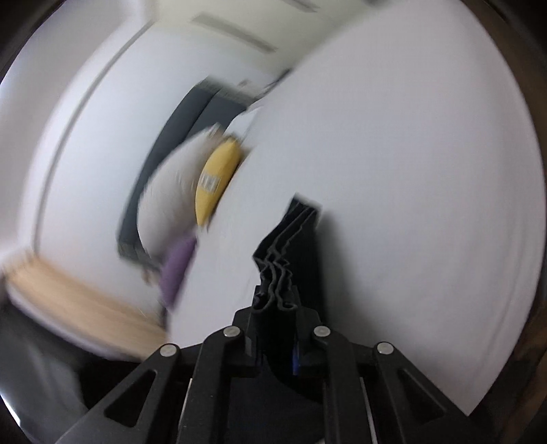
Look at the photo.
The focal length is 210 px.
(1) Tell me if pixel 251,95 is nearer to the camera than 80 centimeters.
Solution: Nope.
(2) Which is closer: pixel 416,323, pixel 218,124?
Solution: pixel 416,323
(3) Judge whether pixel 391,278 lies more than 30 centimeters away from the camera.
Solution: Nope.
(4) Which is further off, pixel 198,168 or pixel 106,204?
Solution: pixel 106,204
